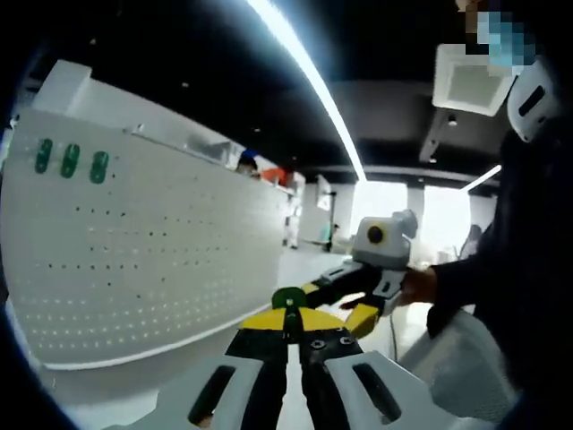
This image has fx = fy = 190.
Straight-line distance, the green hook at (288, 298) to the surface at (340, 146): 4.211m.
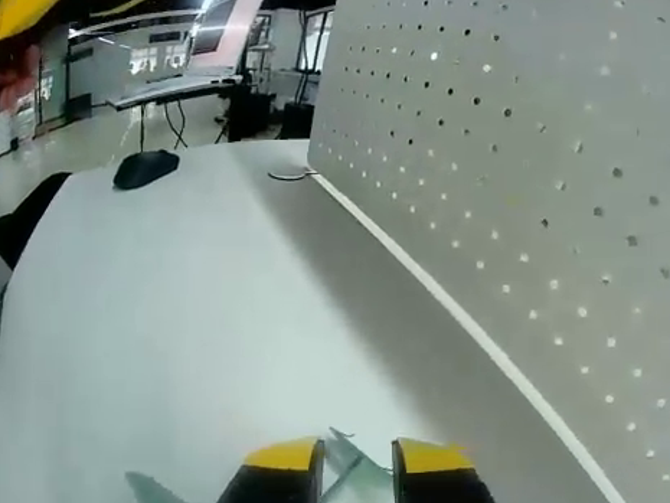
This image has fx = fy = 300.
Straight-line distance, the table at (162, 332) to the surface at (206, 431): 0.075m.
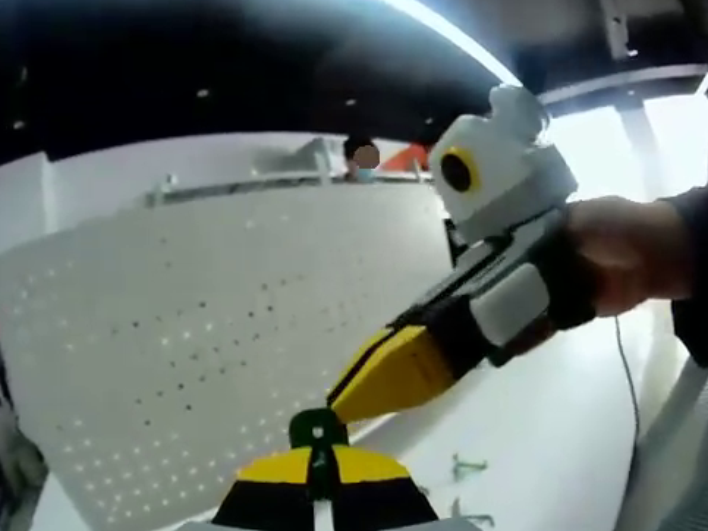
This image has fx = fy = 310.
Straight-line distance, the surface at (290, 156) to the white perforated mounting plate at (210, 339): 3.062m.
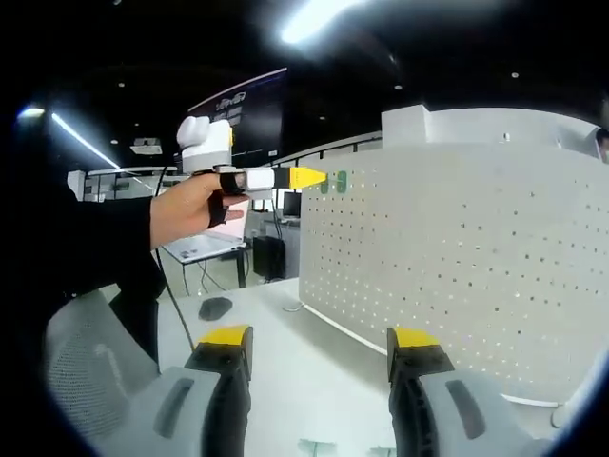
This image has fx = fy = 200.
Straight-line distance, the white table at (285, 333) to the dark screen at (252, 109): 0.693m.
